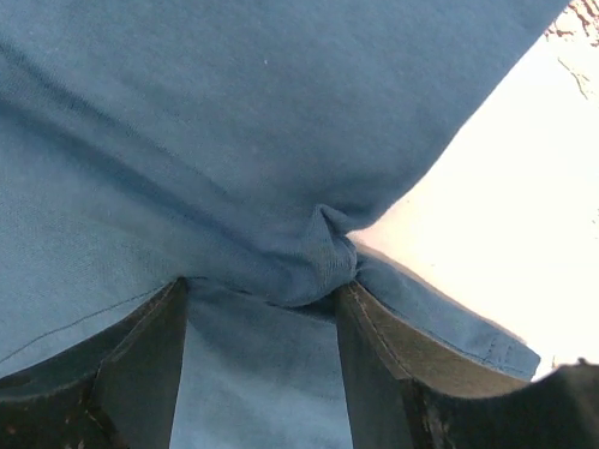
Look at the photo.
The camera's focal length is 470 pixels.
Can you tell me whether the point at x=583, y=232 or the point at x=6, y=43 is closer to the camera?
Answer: The point at x=6, y=43.
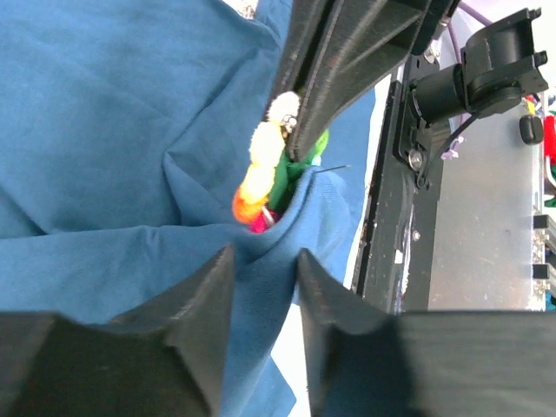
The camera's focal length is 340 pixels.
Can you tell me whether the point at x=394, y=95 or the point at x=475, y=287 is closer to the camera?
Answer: The point at x=394, y=95.
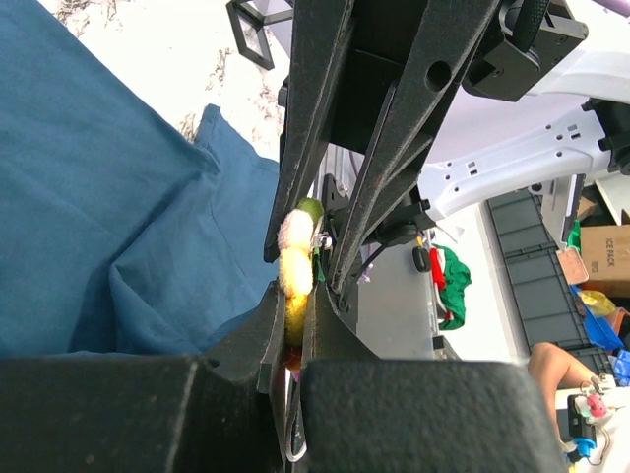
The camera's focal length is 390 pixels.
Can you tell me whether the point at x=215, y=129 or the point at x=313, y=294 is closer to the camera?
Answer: The point at x=313, y=294.
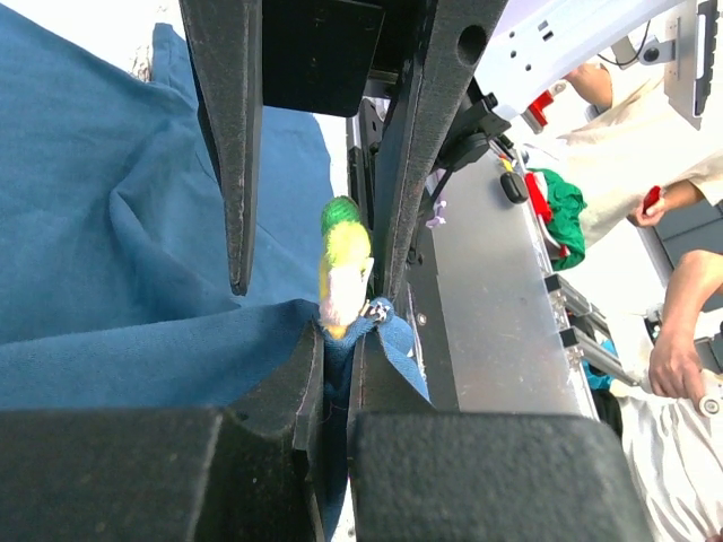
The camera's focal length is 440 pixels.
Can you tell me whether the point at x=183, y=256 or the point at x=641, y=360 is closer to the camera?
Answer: The point at x=183, y=256.
